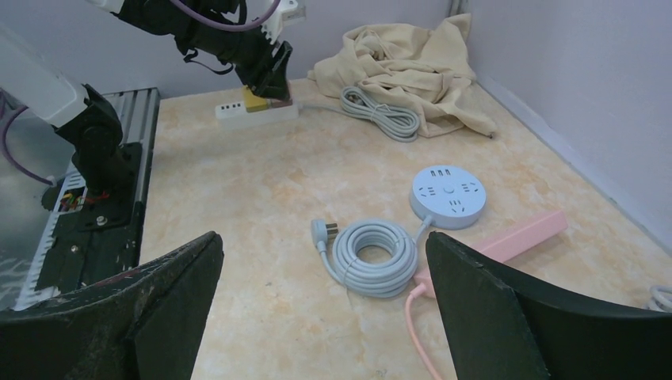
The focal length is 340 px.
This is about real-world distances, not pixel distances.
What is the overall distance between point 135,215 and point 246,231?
0.577 ft

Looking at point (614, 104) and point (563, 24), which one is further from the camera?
point (563, 24)

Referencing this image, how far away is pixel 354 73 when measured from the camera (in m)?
0.671

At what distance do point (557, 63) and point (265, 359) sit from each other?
0.684 m

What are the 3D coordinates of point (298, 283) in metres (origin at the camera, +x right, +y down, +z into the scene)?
(-0.049, 0.117, 0.441)

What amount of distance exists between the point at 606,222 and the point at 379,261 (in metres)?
0.353

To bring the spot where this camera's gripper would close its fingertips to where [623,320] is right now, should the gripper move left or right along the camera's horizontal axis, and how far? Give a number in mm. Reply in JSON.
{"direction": "right", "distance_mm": 47}

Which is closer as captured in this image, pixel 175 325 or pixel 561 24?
pixel 175 325

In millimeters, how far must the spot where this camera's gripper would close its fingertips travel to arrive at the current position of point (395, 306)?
304

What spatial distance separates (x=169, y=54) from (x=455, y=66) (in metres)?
0.624

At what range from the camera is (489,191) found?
1.806 feet

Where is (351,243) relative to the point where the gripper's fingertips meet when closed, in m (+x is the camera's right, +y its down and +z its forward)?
(0.023, 0.044, 0.285)

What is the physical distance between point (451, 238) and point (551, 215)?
404 mm

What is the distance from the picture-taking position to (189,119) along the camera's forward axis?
69.6 cm

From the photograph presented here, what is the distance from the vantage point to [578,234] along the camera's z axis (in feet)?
1.611

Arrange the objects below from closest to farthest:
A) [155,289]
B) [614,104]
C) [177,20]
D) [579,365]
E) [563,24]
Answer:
1. [579,365]
2. [155,289]
3. [177,20]
4. [614,104]
5. [563,24]

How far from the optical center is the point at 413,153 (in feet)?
2.018

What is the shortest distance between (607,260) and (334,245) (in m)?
0.374

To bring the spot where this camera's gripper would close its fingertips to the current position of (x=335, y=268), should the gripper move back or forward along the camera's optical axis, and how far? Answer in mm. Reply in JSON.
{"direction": "forward", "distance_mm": 283}

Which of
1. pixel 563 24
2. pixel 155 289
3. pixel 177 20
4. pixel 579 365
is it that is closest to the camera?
pixel 579 365

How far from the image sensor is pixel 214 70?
0.771 meters

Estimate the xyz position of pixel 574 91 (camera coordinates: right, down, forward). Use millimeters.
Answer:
(421, -178, 598)

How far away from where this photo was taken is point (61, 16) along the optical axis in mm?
640

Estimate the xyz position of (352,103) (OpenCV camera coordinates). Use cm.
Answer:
(3.1, -17.5, 67.5)

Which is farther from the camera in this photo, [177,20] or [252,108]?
[252,108]

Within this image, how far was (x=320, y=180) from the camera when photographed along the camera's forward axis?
0.571m

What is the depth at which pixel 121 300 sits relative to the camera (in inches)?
3.06
